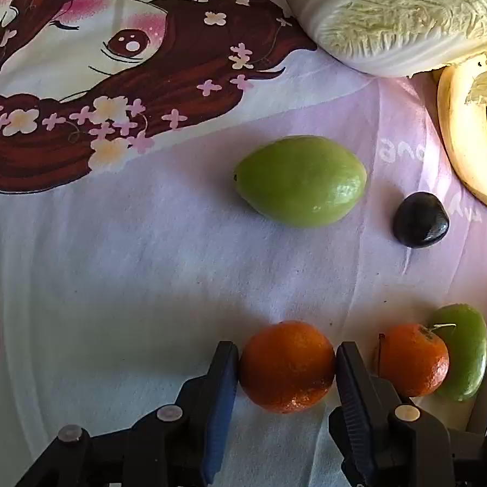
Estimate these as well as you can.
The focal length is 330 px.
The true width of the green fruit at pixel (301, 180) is 0.04 metres.
